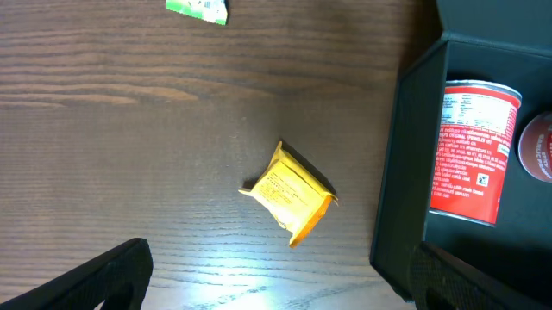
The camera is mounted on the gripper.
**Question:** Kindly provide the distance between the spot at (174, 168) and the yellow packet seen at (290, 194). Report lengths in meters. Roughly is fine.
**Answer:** approx. 0.12 m

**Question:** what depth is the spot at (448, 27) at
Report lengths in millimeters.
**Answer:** approx. 194 mm

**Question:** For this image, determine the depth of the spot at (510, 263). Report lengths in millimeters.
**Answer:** approx. 255 mm

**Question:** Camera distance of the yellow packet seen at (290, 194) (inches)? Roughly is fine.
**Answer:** approx. 9 in

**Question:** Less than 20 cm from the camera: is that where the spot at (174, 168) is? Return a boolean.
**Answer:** false

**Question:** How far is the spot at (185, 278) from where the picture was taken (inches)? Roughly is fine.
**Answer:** approx. 10 in

